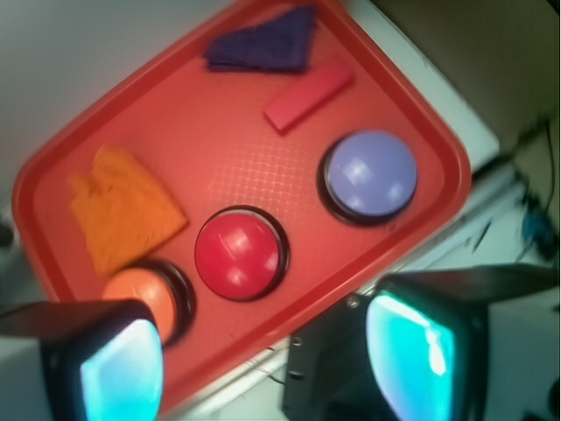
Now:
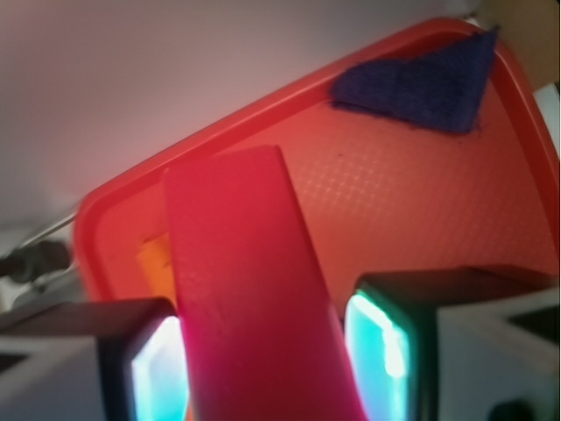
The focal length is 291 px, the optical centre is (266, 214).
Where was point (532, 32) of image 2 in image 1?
out of view
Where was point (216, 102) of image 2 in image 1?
[117, 63]
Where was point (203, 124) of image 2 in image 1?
[110, 84]
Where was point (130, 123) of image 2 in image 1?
[51, 84]
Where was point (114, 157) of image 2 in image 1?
[41, 122]
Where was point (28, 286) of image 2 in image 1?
out of view
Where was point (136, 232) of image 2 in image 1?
[65, 190]
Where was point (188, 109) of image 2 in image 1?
[95, 69]
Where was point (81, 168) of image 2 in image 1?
[14, 135]
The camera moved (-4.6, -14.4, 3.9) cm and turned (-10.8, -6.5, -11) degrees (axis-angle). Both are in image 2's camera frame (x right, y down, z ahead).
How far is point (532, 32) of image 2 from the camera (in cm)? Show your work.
In image 1: out of view, so can't triangulate
Estimated depth ≈ 15.7 cm
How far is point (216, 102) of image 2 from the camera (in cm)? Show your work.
In image 1: (117, 63)
Lens distortion: too large to triangulate
Estimated depth ≈ 22.3 cm
